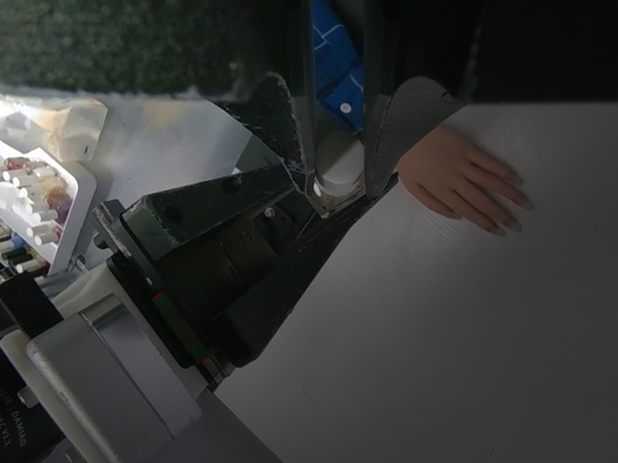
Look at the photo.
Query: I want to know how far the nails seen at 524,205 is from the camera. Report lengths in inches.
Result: 19 inches.
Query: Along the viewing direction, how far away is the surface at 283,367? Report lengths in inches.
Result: 27 inches.
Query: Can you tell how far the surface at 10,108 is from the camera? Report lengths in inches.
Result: 27 inches.
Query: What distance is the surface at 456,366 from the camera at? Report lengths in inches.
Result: 23 inches.
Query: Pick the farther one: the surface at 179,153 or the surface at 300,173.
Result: The surface at 179,153.
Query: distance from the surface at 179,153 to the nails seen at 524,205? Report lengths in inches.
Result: 19 inches.
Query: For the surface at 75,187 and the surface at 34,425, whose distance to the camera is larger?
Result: The surface at 75,187.
